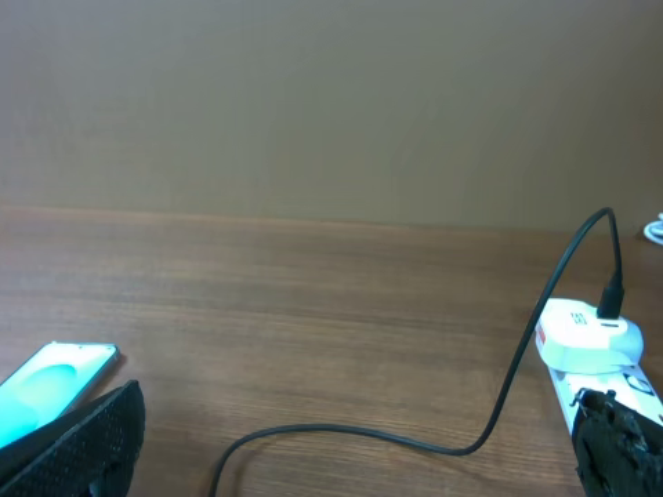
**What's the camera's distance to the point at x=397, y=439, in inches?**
approximately 12.0 inches

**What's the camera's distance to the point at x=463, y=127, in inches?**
approximately 22.3 inches

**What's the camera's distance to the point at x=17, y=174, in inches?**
approximately 27.8 inches

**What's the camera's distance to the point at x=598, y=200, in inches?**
approximately 22.9 inches

